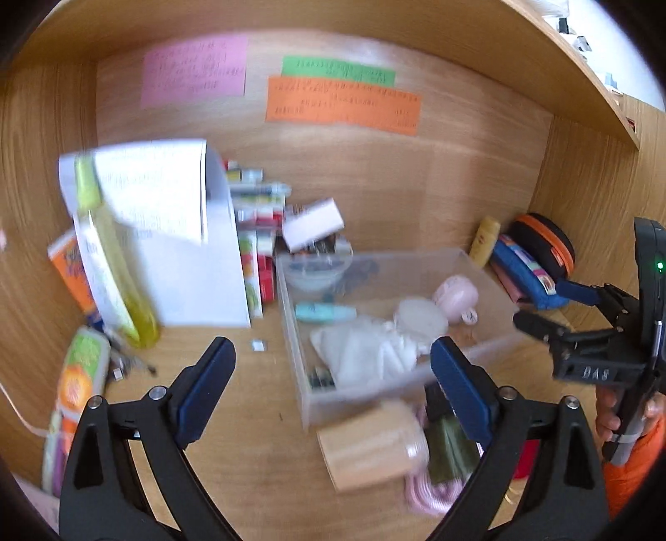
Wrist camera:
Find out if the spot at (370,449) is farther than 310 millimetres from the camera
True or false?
False.
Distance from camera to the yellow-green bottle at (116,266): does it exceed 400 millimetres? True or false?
False.
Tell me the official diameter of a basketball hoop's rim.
18 inches (about 46 cm).
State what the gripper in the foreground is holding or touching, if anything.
The foreground gripper's jaws are open and don't appear to be holding anything.
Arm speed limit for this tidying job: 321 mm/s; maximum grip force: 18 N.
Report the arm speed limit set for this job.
The arm speed limit is 321 mm/s.
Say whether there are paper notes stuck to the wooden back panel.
Yes, there are.
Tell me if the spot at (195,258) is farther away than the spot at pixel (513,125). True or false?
False.
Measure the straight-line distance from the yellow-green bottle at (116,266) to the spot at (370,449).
264 millimetres.
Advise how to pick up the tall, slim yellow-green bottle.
Grip it gently around the middle of its body and keep it upright so it doesn't tip or leak.
